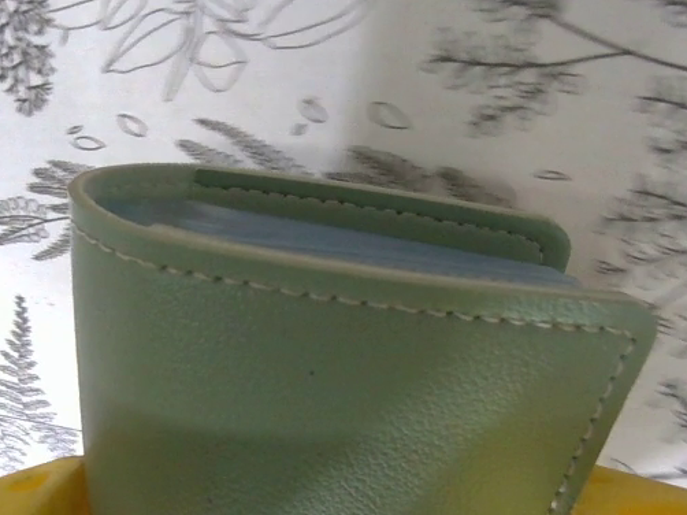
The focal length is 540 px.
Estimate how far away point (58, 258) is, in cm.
11.3
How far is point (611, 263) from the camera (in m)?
0.094
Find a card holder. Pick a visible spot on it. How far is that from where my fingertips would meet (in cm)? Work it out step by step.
Where the fingertips would meet: pixel (303, 479), depth: about 9.3 cm
Card holder: pixel (334, 428), depth: about 6.0 cm
Forward = object depth - fingertip depth = 6.0 - 9.3 = -3.3 cm
Right of the fingertips: about 0.3 cm
Down from the fingertips: about -1.8 cm
Straight-line distance = sqrt(forward^2 + right^2 + down^2) = sqrt((-3.3)^2 + 0.3^2 + (-1.8)^2) = 3.8 cm
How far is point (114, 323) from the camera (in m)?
0.062
